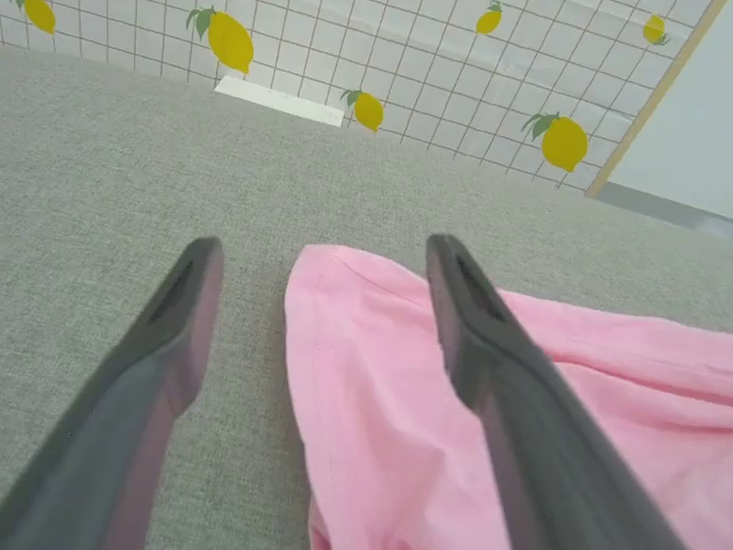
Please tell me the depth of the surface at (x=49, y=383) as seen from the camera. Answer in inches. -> 7.3 in.
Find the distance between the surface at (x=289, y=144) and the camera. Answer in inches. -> 13.9 in.
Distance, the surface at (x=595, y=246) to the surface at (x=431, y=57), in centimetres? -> 56.4 cm.
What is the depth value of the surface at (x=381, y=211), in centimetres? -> 32.1 cm.
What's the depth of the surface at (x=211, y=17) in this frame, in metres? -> 0.793 m.
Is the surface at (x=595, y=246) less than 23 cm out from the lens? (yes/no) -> No.
